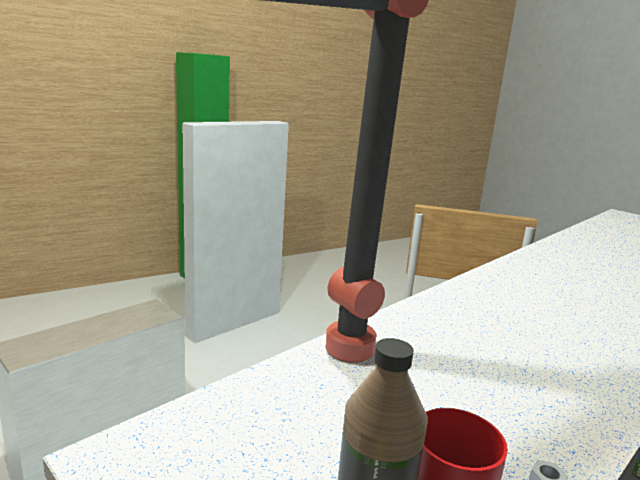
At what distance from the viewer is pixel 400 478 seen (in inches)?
15.70

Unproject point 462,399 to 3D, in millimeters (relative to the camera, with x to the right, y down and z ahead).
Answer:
(192, 215, 678)

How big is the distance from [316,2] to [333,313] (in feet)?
7.772

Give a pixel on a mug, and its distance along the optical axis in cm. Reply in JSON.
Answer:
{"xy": [461, 447], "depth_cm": 53.9}

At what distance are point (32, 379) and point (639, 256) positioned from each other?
166.9 centimetres

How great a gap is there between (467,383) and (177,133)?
2533mm

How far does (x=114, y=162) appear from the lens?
2.807 meters

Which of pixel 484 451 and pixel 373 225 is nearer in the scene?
pixel 484 451

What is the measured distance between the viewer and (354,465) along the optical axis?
1.329ft

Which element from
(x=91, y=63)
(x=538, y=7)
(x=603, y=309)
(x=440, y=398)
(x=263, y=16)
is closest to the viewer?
(x=440, y=398)

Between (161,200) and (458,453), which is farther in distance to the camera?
(161,200)

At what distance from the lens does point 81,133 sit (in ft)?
8.768

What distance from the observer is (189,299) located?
2.378m

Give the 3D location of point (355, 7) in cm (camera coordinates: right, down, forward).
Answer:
(4.2, -27.3, 59.2)

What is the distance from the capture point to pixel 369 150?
0.664 m

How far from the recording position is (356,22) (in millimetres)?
3373

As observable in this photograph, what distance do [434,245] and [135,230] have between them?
1.904m

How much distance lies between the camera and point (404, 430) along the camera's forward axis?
38.8 cm
